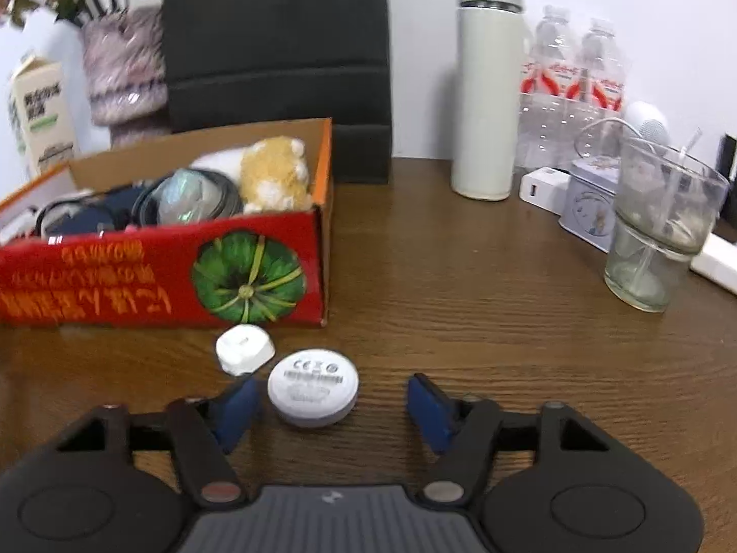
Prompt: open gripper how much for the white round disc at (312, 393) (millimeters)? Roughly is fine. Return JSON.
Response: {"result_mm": 41}

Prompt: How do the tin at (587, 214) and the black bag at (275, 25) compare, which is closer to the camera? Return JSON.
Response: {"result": "tin"}

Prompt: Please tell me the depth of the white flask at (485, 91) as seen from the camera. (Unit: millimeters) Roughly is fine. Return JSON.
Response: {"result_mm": 292}

